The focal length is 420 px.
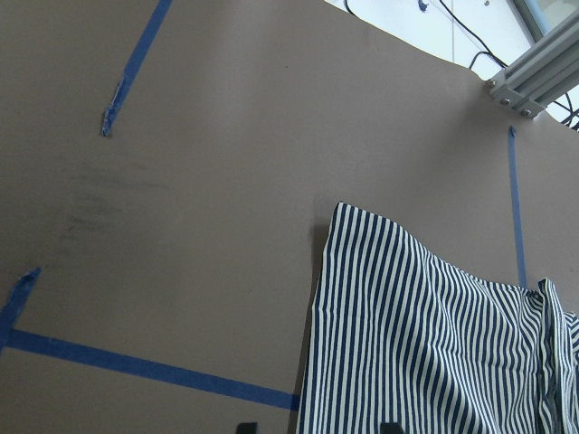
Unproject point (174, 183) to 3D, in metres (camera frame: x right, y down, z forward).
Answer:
(-0.085, -0.027, 0.311)

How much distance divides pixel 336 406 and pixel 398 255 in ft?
0.407

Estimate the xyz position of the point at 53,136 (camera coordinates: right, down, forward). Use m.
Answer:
(-0.163, -0.057, 0.290)

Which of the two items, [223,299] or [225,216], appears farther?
[225,216]

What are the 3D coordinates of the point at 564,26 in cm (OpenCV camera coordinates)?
(27.9, -19.6, 42.5)

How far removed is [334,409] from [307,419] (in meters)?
0.021

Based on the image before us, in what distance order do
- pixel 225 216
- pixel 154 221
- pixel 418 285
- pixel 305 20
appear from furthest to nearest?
pixel 305 20 → pixel 418 285 → pixel 225 216 → pixel 154 221

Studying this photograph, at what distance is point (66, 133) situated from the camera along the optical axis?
0.965 feet

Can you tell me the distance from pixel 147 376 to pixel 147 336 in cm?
2.4

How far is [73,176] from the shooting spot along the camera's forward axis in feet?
0.933

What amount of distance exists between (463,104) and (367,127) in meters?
0.150

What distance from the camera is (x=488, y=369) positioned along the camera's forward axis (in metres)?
0.353

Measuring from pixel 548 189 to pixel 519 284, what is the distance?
0.473 ft

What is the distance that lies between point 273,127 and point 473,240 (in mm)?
219

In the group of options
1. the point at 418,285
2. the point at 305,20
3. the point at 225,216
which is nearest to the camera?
the point at 225,216

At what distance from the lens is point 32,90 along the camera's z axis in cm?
29.6

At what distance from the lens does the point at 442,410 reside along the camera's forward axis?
31.5cm

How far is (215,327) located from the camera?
28.1 centimetres

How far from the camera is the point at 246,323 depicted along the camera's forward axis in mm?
291

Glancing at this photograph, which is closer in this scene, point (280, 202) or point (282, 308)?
point (282, 308)

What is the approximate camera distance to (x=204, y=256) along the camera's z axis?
0.977ft

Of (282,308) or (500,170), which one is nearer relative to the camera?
(282,308)

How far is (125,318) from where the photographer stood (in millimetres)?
263
